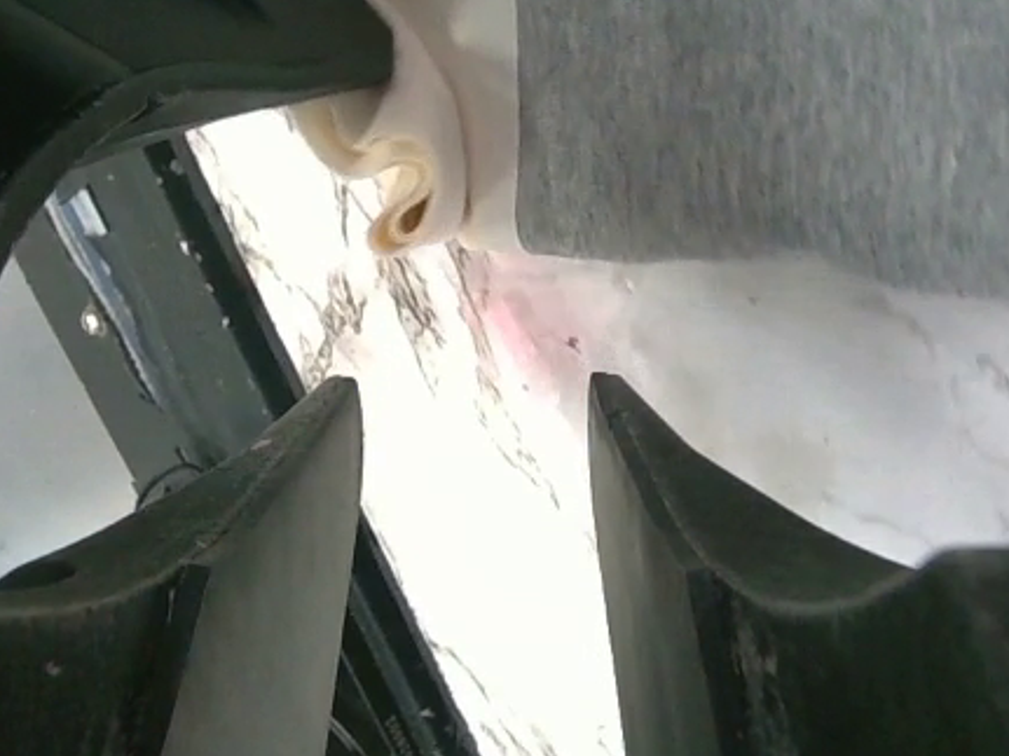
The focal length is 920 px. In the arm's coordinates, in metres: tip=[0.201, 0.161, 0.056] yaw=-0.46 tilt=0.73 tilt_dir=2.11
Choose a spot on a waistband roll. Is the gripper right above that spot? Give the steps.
Waistband roll: at (413, 118)
Going straight down, the gripper lands at: (617, 284)
Offset right in the picture ~ -0.033 m
Offset up in the picture ~ 0.033 m
Picture right, in the arm's axes = (cos(yaw), sin(yaw)) = (cos(-0.46), sin(-0.46)) = (0.896, -0.444)
Picture up, in the arm's axes = (-sin(yaw), cos(yaw)) = (0.444, 0.896)
Move = offset right * picture right + offset up * picture up = -0.033 * (0.896, -0.444) + 0.033 * (0.444, 0.896) = (-0.015, 0.044) m
Goal = tip + move = (0.201, 0.161) + (-0.015, 0.044) = (0.186, 0.205) m
Length of the move = sqrt((-0.015)**2 + 0.044**2) = 0.046 m
Lined up (within 0.02 m)? 0.046 >= 0.02, so no
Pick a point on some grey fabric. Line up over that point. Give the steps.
Grey fabric: at (879, 15)
Going straight down, the gripper lands at: (617, 284)
Offset right in the picture ~ 0.044 m
Offset up in the picture ~ 0.058 m
Picture right, in the arm's axes = (cos(yaw), sin(yaw)) = (cos(-0.46), sin(-0.46)) = (0.896, -0.444)
Picture up, in the arm's axes = (-sin(yaw), cos(yaw)) = (0.444, 0.896)
Move = offset right * picture right + offset up * picture up = 0.044 * (0.896, -0.444) + 0.058 * (0.444, 0.896) = (0.065, 0.032) m
Goal = tip + move = (0.201, 0.161) + (0.065, 0.032) = (0.266, 0.193) m
Length of the move = sqrt(0.065**2 + 0.032**2) = 0.072 m
Lined up already (within 0.02 m)? 0.072 >= 0.02, so no
